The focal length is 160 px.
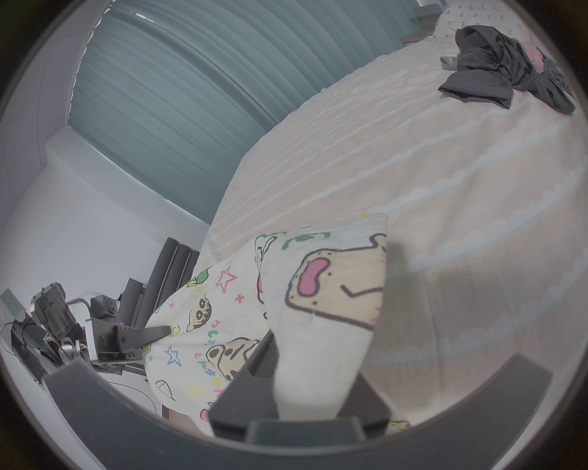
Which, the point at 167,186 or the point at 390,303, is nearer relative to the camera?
the point at 390,303

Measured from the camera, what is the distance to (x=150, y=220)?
1499 mm

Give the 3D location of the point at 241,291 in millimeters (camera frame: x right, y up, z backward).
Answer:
(-38, -41, -110)

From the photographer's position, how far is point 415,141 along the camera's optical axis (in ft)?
0.579

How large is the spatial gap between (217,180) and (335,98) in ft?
5.068

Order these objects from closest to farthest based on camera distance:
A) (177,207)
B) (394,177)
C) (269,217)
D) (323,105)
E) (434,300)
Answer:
(434,300) < (394,177) < (269,217) < (323,105) < (177,207)

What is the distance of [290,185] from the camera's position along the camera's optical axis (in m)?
0.357

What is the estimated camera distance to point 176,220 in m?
1.791

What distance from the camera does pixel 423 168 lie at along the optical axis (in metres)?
0.155

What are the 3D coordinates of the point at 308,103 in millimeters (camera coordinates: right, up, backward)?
(89, 769, -755)

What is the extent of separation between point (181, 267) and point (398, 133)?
84.02 inches

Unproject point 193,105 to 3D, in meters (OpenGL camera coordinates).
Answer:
(-0.860, 1.116, -0.962)

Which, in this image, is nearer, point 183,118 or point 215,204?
point 183,118

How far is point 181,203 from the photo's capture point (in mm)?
1830

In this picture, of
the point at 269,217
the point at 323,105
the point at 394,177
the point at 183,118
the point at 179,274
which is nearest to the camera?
the point at 394,177

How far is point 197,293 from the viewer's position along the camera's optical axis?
158 mm

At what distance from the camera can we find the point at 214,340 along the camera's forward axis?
4.22 inches

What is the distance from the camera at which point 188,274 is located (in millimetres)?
1630

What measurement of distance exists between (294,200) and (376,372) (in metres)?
0.292

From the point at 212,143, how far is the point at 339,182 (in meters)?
1.566

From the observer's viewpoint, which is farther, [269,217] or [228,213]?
[228,213]

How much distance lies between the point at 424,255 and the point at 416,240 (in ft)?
0.056

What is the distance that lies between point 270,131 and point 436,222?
117.0 cm
